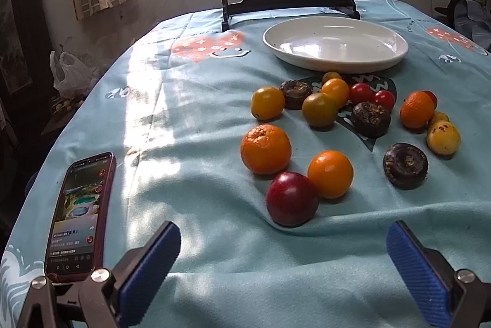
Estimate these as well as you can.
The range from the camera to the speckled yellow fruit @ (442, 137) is 22 cm.
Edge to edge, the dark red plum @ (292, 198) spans 4 cm.
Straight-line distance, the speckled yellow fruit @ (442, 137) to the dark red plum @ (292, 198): 17 cm.
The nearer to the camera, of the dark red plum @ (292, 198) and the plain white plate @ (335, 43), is the dark red plum.
